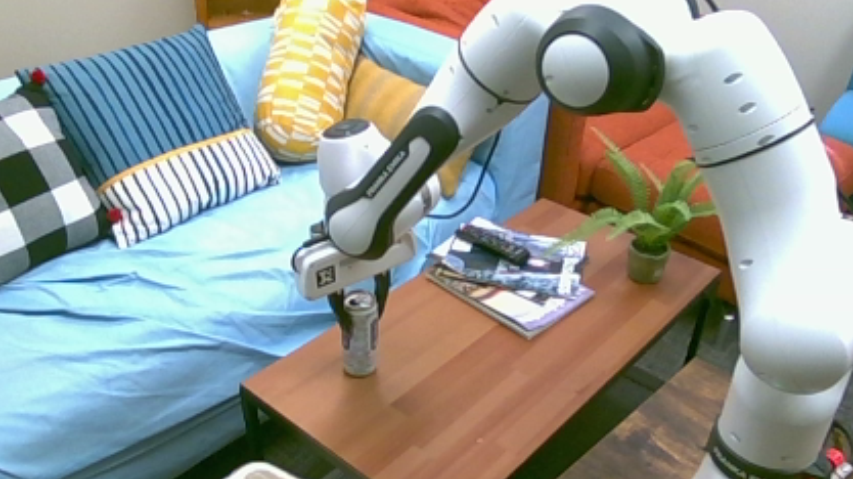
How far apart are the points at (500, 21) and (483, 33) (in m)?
0.025
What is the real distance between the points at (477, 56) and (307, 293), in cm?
46.7
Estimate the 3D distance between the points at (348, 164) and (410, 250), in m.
0.221
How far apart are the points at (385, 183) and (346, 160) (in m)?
0.139
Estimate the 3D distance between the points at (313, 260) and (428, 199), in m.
0.201
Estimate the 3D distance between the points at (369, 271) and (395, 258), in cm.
4.9
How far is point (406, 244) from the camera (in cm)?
126.1
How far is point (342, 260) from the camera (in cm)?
121.0
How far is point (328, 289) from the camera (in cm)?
121.9
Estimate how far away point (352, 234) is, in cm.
102.6
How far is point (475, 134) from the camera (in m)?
0.925
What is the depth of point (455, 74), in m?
0.907
